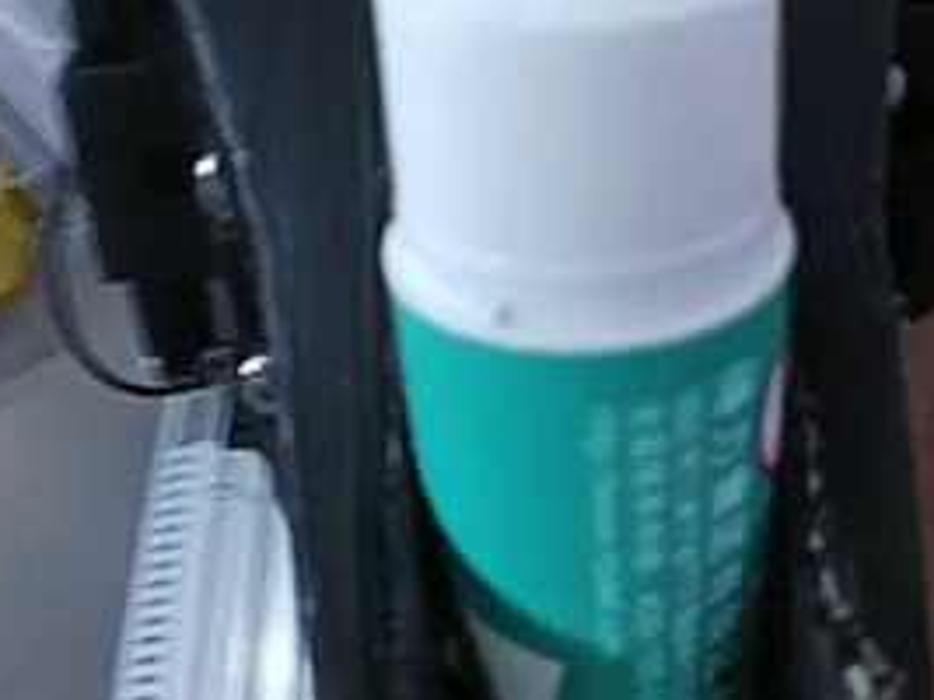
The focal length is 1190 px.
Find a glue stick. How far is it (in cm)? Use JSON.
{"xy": [592, 393], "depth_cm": 5.2}
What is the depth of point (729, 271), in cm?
5.2
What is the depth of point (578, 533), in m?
0.055
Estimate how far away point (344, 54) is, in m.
0.081
